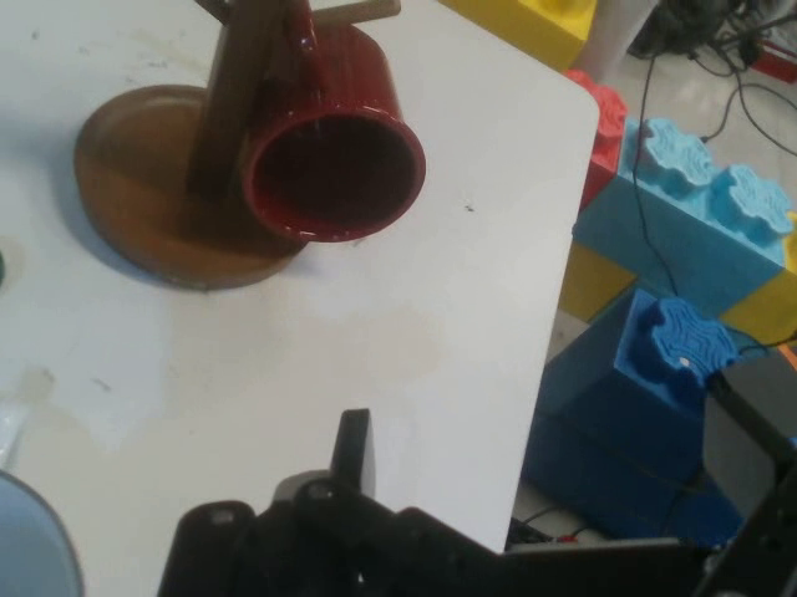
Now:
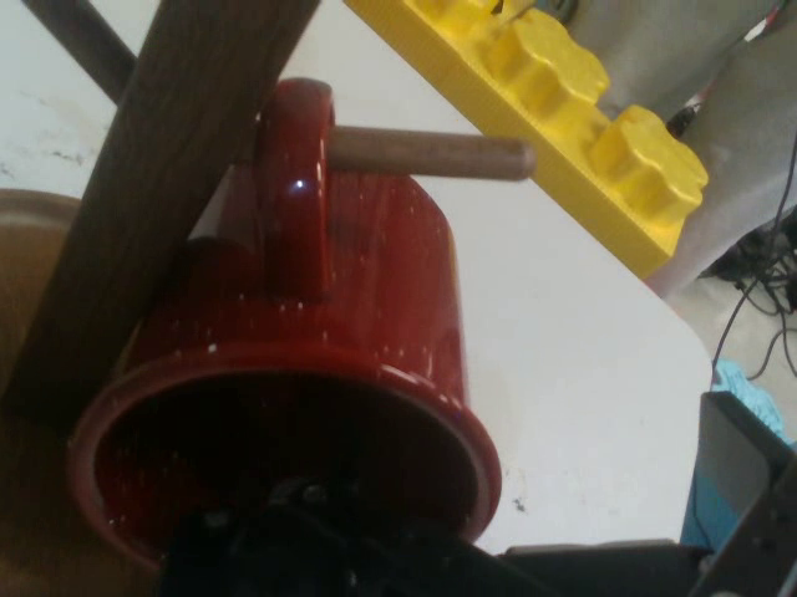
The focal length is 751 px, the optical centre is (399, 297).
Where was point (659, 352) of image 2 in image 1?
[557, 108]
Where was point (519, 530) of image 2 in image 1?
[471, 222]
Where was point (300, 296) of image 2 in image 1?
[318, 88]
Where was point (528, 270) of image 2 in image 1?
[455, 72]
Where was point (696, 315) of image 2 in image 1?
[655, 92]
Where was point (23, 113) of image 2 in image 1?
[124, 46]
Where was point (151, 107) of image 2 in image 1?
[241, 22]
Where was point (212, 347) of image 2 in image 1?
[290, 113]
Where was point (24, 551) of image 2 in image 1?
[223, 248]
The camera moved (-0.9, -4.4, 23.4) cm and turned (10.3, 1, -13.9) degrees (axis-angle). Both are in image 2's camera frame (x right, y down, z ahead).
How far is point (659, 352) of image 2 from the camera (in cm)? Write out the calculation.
In image 1: (557, 108)
Lens distortion: small
Without the rotation = (557, 108) rotated by (-10.3, -1, 13.9) degrees = (563, 286)
Disparity in x = 563 - 659 = -96 px
Pixels from centre = 563 - 399 = 164 px
Depth = (focal length · move right - pixels from centre · move ahead) / disparity = (751 · (-0.9) - 164 · 23.4) / (-96) = (-675.9 - 3837.6) / (-96) = -4513.5 / (-96) = 47.0 cm
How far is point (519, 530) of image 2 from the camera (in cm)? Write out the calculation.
In image 1: (471, 222)
Lens distortion: small
Without the rotation = (471, 222) rotated by (-10.3, -1, 13.9) degrees = (457, 374)
Disparity in y = 374 - 530 = -156 px
Pixels from centre = 374 - 297 = 77 px
Depth = (focal length · move down - pixels from centre · move ahead) / disparity = (751 · (-4.4) - 77 · 23.4) / (-156) = (-3304.4 - 1801.8) / (-156) = -5106.2 / (-156) = 32.7 cm
